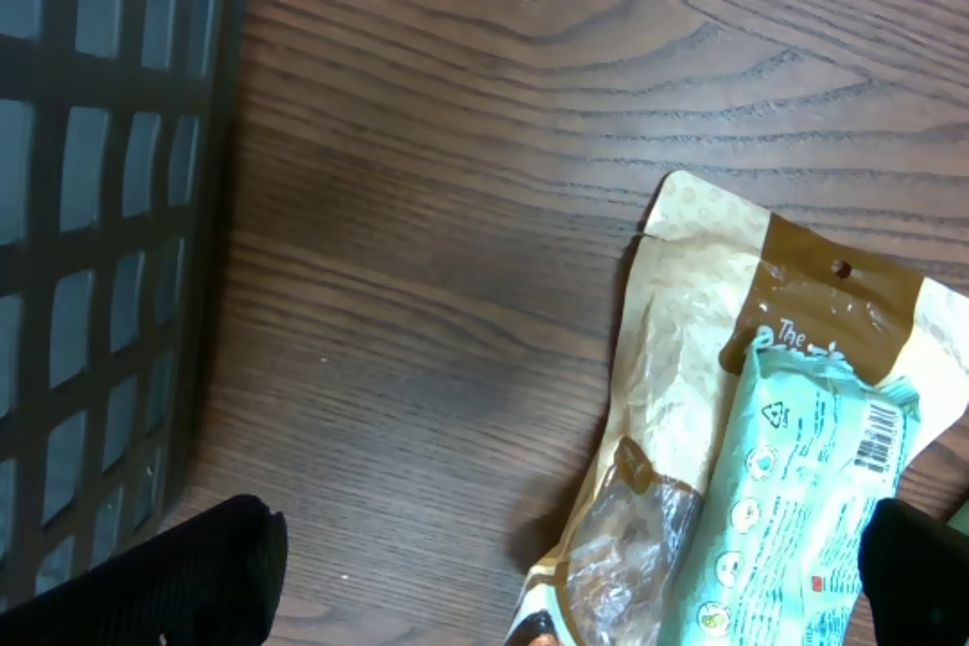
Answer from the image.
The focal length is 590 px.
**How should the gripper move sideways to line up with the barcode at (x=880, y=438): to the left or to the right?**
right

**As the picture shows it, must the teal tissue packet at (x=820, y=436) be moved right or left so that it lines up with the unmoving gripper?**
left

**Moving forward 300 millimetres, would the gripper's fingertips go farther than the brown snack bag at (x=743, y=280)? Return a boolean.**
True

**To line the gripper up with the brown snack bag at (x=743, y=280) along the image's horizontal axis, should it move left or right?**
right

**In the picture, does the path from the brown snack bag at (x=743, y=280) to the barcode go down or up?**
down

**Starting from the teal tissue packet, which way in the image do you go to reach the brown snack bag at (x=743, y=280): up or down?**
up

